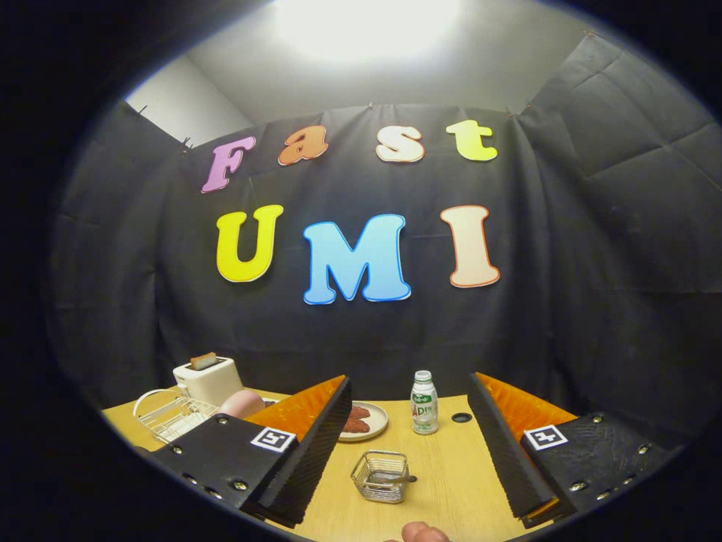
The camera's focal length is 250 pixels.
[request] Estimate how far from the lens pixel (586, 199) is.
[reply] approx. 0.466m
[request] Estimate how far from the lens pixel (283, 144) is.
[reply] approx. 0.898m
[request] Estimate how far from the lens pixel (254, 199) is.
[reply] approx. 0.869m
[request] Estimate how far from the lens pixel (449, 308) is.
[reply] approx. 0.696m
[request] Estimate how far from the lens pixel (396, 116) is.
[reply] approx. 0.842m
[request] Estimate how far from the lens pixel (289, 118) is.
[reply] approx. 0.930m
